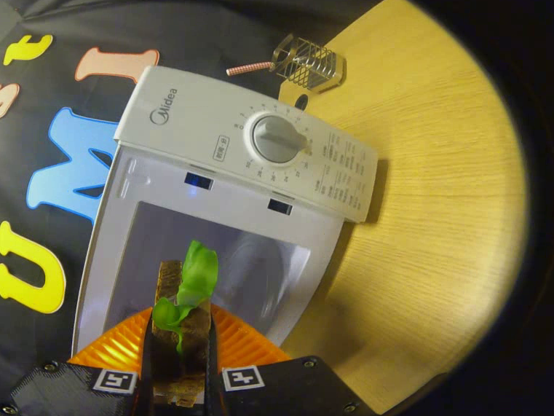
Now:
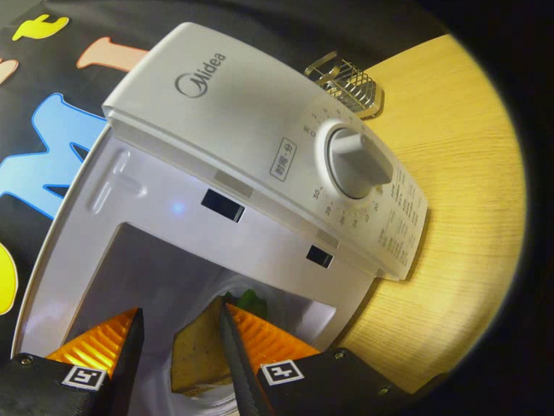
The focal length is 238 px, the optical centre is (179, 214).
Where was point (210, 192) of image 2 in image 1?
[188, 174]
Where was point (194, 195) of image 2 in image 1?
[180, 177]
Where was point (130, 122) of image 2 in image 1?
[130, 145]
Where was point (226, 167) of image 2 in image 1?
[189, 160]
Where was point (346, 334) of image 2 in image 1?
[334, 276]
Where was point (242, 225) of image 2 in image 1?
[214, 191]
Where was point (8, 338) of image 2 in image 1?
[67, 333]
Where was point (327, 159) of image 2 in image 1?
[252, 141]
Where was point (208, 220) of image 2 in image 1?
[192, 191]
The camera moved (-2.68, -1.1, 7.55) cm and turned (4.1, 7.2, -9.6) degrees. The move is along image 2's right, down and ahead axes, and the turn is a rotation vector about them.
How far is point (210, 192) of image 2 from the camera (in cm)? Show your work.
Match in image 1: (188, 174)
Lens distortion: too large to triangulate
Estimated depth ~ 11.9 cm
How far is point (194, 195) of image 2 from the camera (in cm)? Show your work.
Match in image 1: (180, 177)
Lens distortion: too large to triangulate
Estimated depth ~ 11.8 cm
